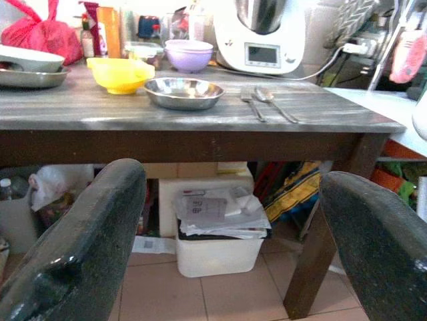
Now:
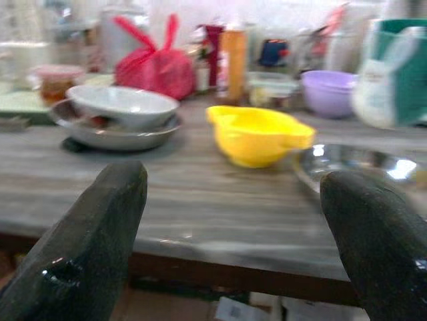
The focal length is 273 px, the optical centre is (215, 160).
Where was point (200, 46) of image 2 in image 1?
[81, 19]
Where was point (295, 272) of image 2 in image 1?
[138, 129]
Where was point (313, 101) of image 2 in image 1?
[175, 61]
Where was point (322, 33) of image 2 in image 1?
[184, 12]
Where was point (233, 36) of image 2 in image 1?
[106, 10]
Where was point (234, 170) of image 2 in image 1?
[108, 95]
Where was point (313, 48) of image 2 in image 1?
[179, 24]
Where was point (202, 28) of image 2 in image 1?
[81, 4]
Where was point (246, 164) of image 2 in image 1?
[117, 92]
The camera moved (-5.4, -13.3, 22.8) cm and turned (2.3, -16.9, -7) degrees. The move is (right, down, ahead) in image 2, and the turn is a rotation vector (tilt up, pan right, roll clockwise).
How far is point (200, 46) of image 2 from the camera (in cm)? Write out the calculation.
In image 1: (81, 19)
Lens distortion: small
With the camera's turn undone = (81, 19) rotated by (-2.3, 16.9, 7) degrees = (187, 34)
Parallax in x = 187 - 200 = -13 px
Pixels from centre = 187 - 215 = -28 px
Depth = (focal length · move right - pixels from centre · move ahead) / parallax = (273 · (-5.4) - (-28) · 22.8) / (-13) = (-1474.2 - (-638.4)) / (-13) = -835.8 / (-13) = 64.3 cm
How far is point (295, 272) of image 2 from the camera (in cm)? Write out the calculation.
In image 1: (138, 129)
Lens distortion: small
With the camera's turn undone = (138, 129) rotated by (-2.3, 16.9, 7) degrees = (224, 137)
Parallax in y = 137 - 272 = -135 px
Pixels from centre = 137 - 160 = -23 px
Depth = (focal length · move down - pixels from centre · move ahead) / parallax = (273 · (-13.3) - (-23) · 22.8) / (-135) = (-3630.9 - (-524.4)) / (-135) = -3106.5 / (-135) = 23.0 cm
